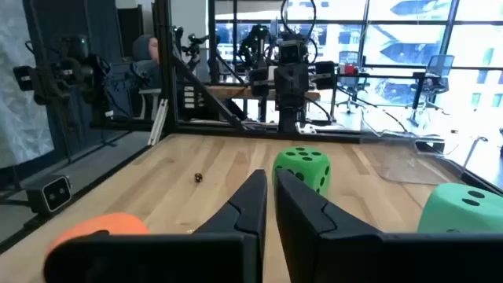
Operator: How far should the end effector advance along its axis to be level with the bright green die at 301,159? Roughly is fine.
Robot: 11 in
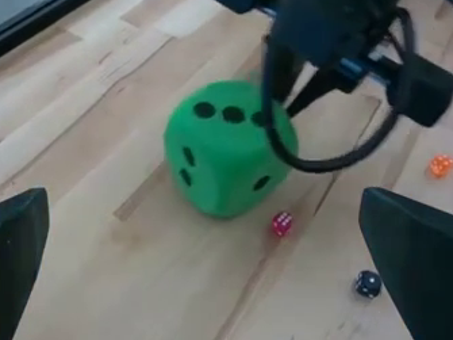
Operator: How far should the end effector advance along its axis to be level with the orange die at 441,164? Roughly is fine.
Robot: 10 in
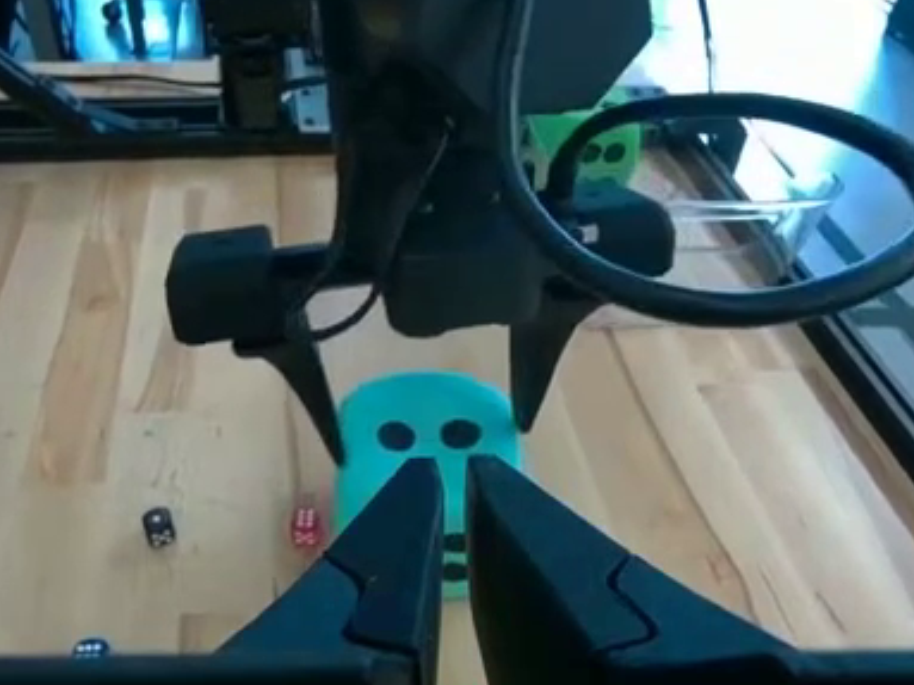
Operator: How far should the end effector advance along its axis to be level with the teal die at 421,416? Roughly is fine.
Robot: 9 in
